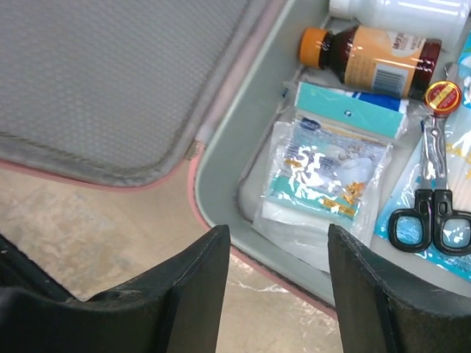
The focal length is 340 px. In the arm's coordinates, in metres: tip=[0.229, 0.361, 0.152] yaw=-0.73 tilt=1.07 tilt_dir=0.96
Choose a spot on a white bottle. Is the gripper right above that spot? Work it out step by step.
White bottle: pixel (431, 9)
Spot straight below the gripper: (313, 242)
Error right in the image ≈ 0.093 m
Error up in the image ≈ 0.158 m
Image right, in the arm's axes = (cos(yaw), sin(yaw)) = (cos(-0.73), sin(-0.73)) = (0.745, -0.667)
Image up, in the arm's axes = (-sin(yaw), cos(yaw)) = (0.667, 0.745)
Move = error right × image right + error up × image up = 0.093 × (0.745, -0.667) + 0.158 × (0.667, 0.745) = (0.175, 0.056) m
New position = tip + move = (0.229, 0.361) + (0.175, 0.056) = (0.404, 0.417) m
Length of the move = √(0.175² + 0.056²) = 0.184 m
Lined up (within 0.02 m)? 0.184 ≥ 0.02, so no
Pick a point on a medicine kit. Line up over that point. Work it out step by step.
Medicine kit: pixel (266, 74)
Spot straight below the gripper: (313, 242)
Error right in the image ≈ -0.023 m
Error up in the image ≈ 0.115 m
Image right, in the arm's axes = (cos(yaw), sin(yaw)) = (cos(-0.73), sin(-0.73)) = (0.745, -0.667)
Image up, in the arm's axes = (-sin(yaw), cos(yaw)) = (0.667, 0.745)
Move = error right × image right + error up × image up = -0.023 × (0.745, -0.667) + 0.115 × (0.667, 0.745) = (0.060, 0.101) m
New position = tip + move = (0.229, 0.361) + (0.060, 0.101) = (0.289, 0.462) m
Length of the move = √(0.060² + 0.101²) = 0.117 m
Lined up to begin with (within 0.02 m)? 0.117 ≥ 0.02, so no
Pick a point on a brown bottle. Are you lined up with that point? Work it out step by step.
Brown bottle: pixel (392, 64)
Spot straight below the gripper: (313, 242)
Error right in the image ≈ 0.064 m
Error up in the image ≈ 0.120 m
Image right, in the arm's axes = (cos(yaw), sin(yaw)) = (cos(-0.73), sin(-0.73)) = (0.745, -0.667)
Image up, in the arm's axes = (-sin(yaw), cos(yaw)) = (0.667, 0.745)
Move = error right × image right + error up × image up = 0.064 × (0.745, -0.667) + 0.120 × (0.667, 0.745) = (0.128, 0.047) m
New position = tip + move = (0.229, 0.361) + (0.128, 0.047) = (0.357, 0.408) m
Length of the move = √(0.128² + 0.047²) = 0.136 m
Lined up (within 0.02 m)? 0.136 ≥ 0.02, so no
